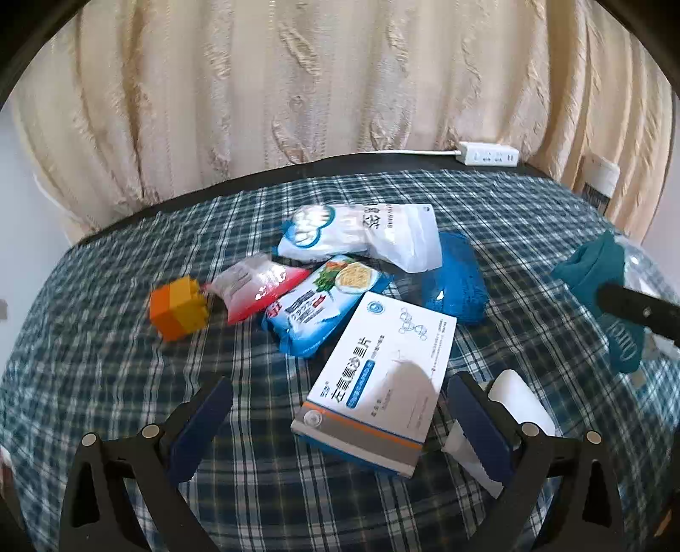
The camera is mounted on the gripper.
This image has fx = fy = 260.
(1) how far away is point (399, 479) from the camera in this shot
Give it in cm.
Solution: The depth is 11.1 centimeters.
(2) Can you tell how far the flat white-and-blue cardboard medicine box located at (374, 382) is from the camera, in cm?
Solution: It's 13.0 centimeters away.
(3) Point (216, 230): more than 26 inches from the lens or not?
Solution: no
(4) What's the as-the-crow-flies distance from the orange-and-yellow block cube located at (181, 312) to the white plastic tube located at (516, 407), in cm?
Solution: About 21.6 centimeters.
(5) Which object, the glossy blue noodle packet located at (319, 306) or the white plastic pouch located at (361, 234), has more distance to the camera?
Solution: The white plastic pouch, it's more distant.
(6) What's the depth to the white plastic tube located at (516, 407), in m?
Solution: 0.091 meters from the camera.
